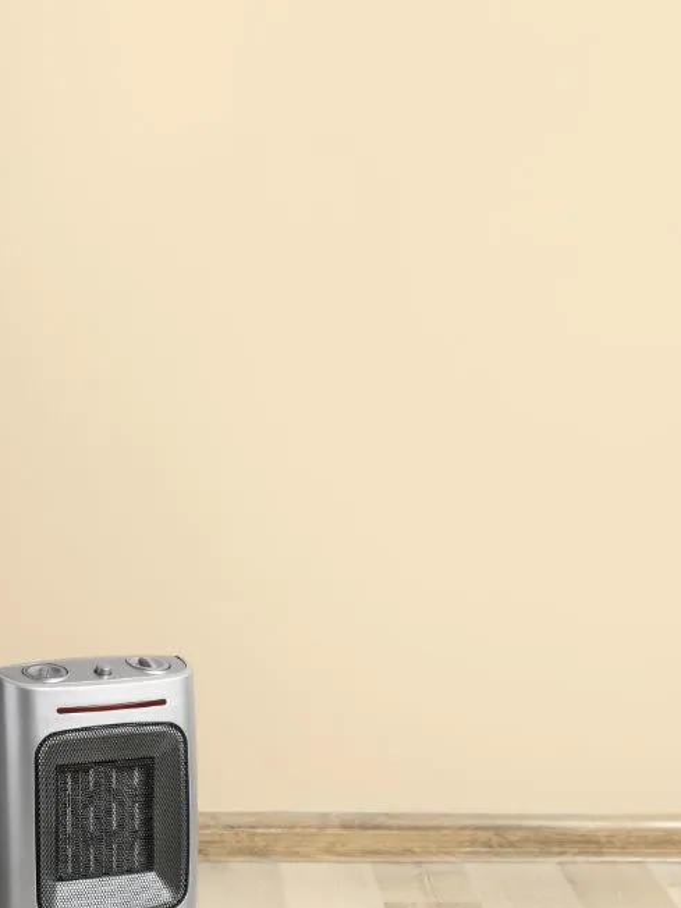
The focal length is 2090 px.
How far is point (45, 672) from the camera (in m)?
2.453
